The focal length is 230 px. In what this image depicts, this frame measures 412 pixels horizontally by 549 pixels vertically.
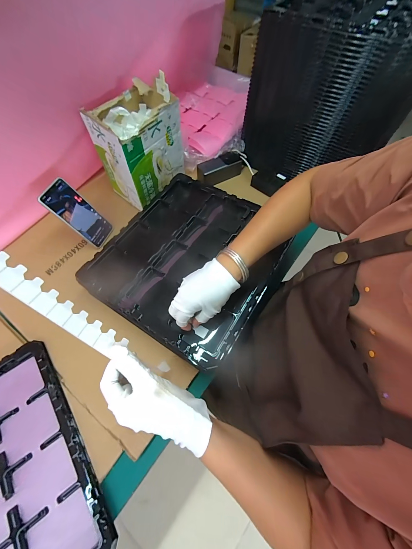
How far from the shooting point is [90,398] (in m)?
0.426

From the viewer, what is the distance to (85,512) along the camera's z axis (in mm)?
341

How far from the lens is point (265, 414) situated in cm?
32.1

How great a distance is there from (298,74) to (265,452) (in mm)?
892

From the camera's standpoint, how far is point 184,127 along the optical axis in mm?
735

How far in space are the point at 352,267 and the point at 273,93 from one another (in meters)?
0.695

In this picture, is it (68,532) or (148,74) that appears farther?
(148,74)

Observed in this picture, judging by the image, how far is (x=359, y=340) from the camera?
25.8 cm

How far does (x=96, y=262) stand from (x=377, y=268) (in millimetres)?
471

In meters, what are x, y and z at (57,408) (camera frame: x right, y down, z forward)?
(-0.270, 0.244, 0.403)

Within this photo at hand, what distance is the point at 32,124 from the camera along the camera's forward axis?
51.7 centimetres

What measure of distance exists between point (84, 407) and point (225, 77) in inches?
43.15

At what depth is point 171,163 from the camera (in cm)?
61.8

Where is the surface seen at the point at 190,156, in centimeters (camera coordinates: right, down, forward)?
(-4.7, -34.4, 66.1)

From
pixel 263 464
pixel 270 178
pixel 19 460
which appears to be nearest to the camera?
pixel 263 464

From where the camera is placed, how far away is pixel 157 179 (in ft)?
1.997

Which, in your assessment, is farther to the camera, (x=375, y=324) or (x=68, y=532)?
(x=68, y=532)

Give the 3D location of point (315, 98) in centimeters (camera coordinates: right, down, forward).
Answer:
(34.1, -55.6, 73.3)

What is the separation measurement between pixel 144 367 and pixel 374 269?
276 millimetres

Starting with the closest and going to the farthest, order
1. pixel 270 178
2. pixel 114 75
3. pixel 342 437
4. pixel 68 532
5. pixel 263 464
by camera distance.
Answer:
pixel 342 437 → pixel 263 464 → pixel 68 532 → pixel 270 178 → pixel 114 75

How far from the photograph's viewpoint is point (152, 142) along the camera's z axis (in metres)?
0.524

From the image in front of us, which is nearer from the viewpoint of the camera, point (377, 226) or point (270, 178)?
point (377, 226)

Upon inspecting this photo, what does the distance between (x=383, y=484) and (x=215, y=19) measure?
1.279 meters
